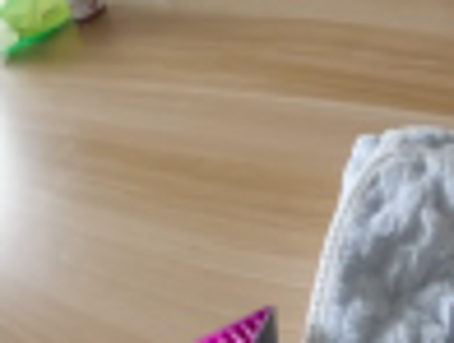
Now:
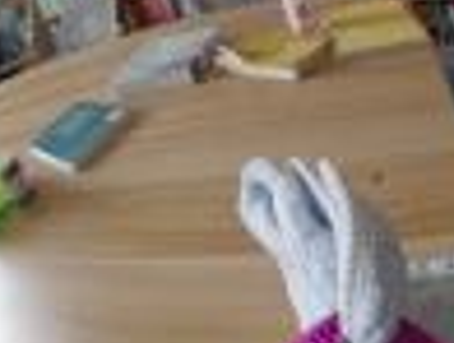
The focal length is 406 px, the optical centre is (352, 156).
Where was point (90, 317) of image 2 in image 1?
[186, 160]
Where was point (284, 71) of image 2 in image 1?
out of view
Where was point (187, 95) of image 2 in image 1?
out of view
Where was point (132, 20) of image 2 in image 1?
out of view
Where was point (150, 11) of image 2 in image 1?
out of view
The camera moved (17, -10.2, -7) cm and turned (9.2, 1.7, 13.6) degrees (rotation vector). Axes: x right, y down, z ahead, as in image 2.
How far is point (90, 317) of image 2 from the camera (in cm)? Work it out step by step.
In image 1: (186, 160)
Lens distortion: too large to triangulate
Depth ≈ 36.4 cm
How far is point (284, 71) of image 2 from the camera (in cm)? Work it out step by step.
In image 1: out of view, so can't triangulate
Depth ≈ 70.1 cm
